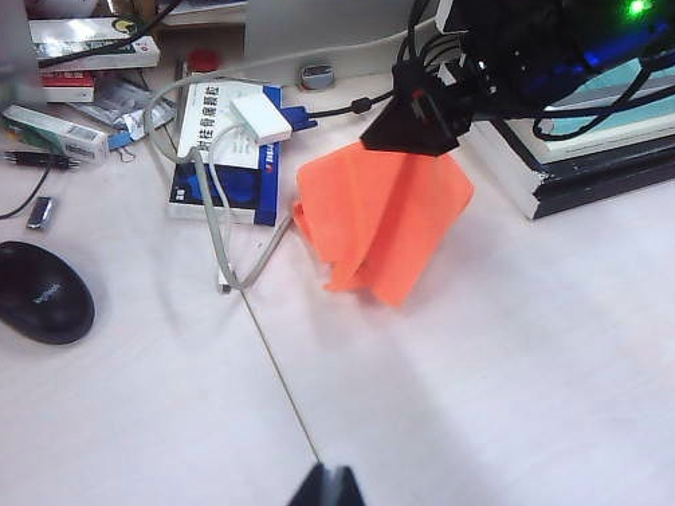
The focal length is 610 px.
Along the approach axis only, how far from the fingertips to the rag @ <380, 220>?
A: 78.8 cm
B: 20.8 cm
C: 40.5 cm
C
